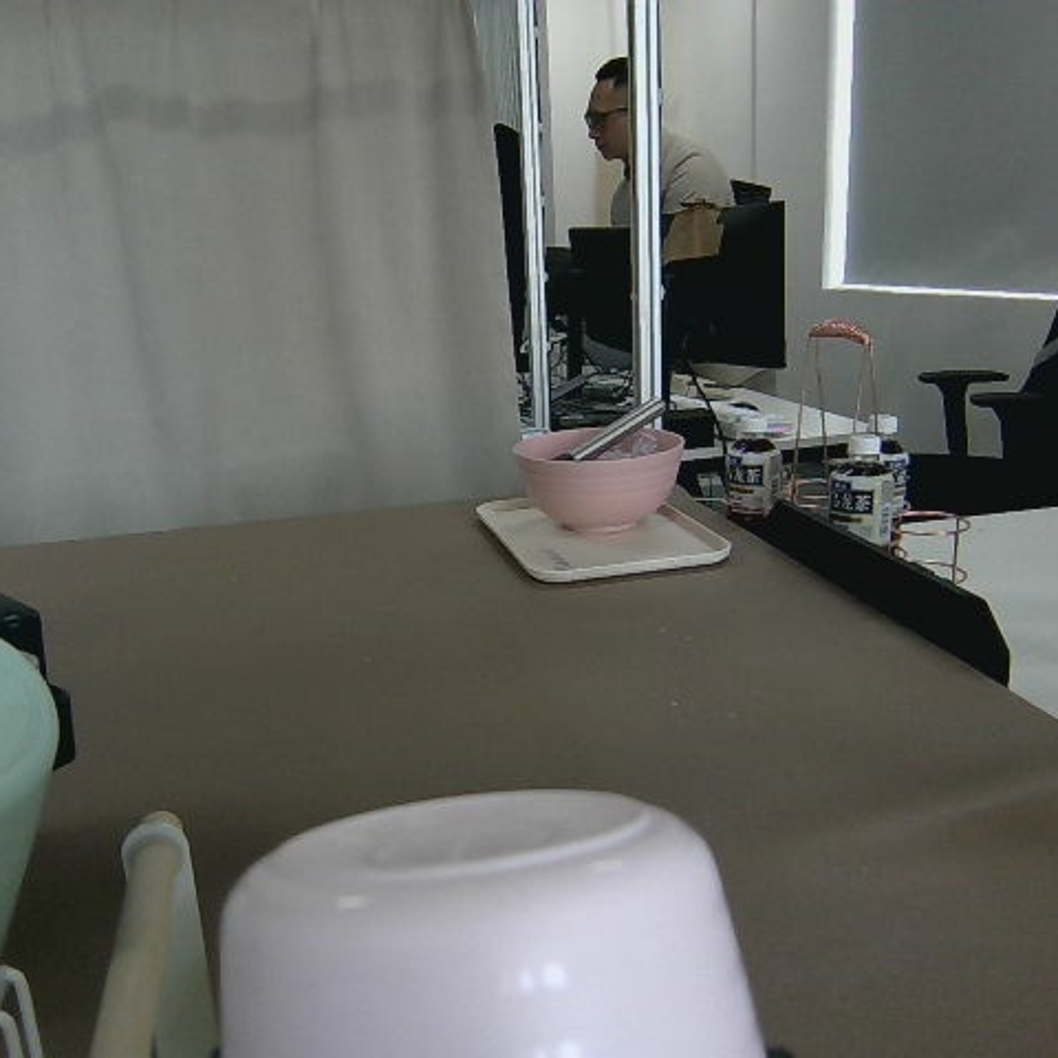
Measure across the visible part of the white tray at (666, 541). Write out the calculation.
True span ≈ 25.4 cm
Edges: (500, 538), (729, 548)
Span in the image = √((729 - 500)² + (548 - 538)²) = 229 px
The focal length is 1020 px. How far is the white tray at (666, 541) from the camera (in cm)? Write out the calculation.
Distance = focal length × true span / span in the image = 1020 × 25.4 / 229 = 113.1 cm
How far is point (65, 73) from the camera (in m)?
1.74
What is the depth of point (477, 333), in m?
1.94
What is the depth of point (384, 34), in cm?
181.5
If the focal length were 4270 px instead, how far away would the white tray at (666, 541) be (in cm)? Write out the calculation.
Distance = focal length × true span / span in the image = 4270 × 25.4 / 229 = 473.6 cm
